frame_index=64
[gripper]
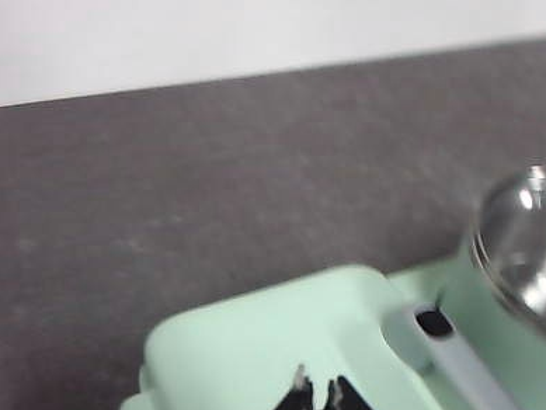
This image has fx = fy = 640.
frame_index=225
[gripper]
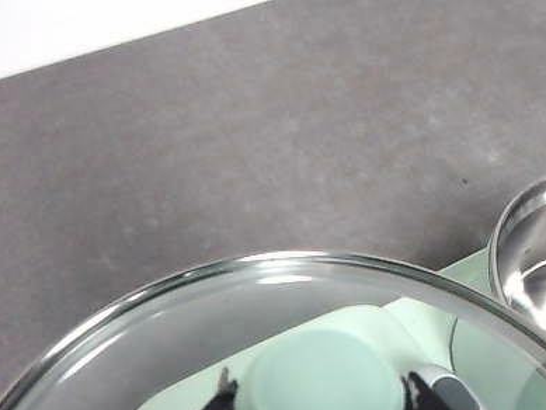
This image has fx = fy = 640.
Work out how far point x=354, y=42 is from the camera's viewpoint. 631 mm
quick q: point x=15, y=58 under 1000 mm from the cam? yes
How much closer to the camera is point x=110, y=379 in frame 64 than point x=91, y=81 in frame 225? 153 mm
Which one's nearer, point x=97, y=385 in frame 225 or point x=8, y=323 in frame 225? point x=97, y=385 in frame 225
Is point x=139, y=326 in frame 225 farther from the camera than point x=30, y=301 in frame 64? no
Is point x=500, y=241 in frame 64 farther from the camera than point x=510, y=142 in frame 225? no
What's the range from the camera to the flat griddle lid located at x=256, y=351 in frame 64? 362 mm
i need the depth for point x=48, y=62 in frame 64 650 mm
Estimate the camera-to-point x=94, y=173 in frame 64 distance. 597 mm
